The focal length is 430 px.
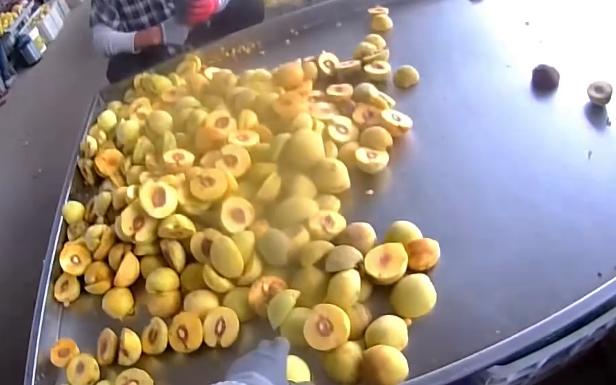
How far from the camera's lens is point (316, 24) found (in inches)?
47.43

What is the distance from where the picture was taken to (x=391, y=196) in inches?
29.20

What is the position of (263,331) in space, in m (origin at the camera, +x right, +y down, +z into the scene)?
(-0.067, 0.219, 0.639)

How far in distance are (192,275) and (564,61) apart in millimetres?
933

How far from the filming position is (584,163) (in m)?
0.648

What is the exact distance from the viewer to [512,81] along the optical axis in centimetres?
85.3

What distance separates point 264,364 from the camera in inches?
18.71

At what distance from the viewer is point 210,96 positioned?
948mm

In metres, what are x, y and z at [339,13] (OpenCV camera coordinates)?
(0.104, -0.542, 1.211)

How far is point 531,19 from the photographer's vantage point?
3.246ft

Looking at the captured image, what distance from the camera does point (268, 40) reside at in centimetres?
121.5

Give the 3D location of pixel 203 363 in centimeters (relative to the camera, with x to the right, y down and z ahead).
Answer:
(-15.6, 26.8, 60.5)

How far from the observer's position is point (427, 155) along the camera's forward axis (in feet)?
2.552
